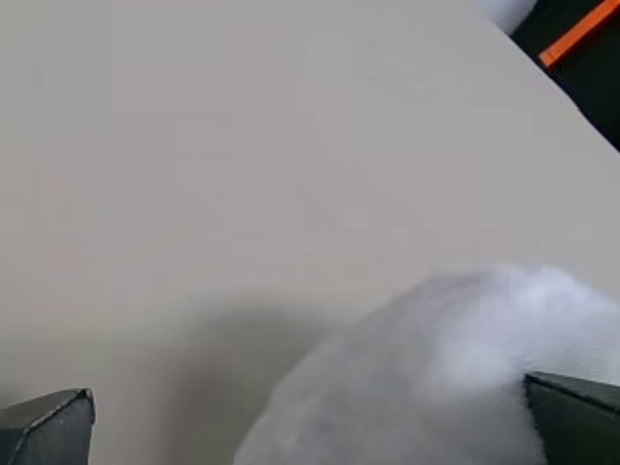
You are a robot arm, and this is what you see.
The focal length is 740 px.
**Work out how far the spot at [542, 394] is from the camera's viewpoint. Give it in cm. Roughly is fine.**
About 10 cm.

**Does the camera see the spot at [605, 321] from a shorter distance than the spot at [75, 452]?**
Nope.

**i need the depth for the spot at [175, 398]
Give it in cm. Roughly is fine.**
About 14 cm.

